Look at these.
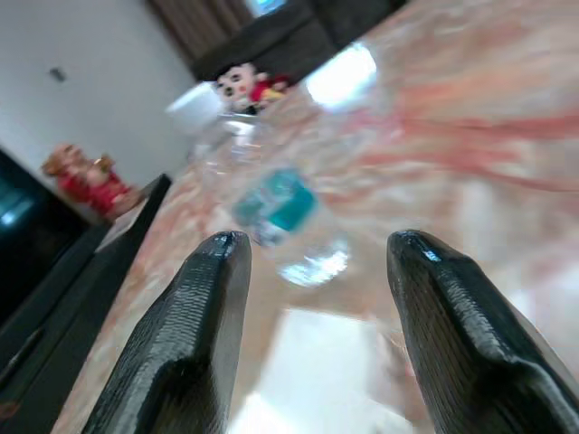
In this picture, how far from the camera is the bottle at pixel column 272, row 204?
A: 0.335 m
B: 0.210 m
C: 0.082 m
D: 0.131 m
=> B
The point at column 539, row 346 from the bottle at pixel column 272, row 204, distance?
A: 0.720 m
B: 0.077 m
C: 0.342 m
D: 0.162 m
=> D
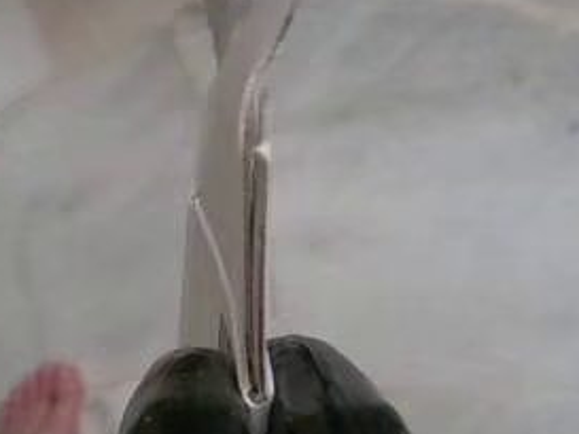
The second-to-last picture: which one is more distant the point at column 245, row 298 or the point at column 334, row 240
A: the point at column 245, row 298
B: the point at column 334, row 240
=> B
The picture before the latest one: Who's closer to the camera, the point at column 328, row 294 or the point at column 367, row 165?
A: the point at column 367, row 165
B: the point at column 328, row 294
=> B
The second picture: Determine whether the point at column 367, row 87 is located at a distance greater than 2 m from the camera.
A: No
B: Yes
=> A
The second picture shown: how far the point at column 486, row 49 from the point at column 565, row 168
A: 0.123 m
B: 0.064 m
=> A
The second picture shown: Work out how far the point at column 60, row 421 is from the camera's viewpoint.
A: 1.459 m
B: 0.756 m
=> B
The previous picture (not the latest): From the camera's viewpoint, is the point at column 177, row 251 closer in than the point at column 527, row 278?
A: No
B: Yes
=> A
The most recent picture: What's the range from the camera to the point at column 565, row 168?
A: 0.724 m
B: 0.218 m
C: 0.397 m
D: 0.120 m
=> A
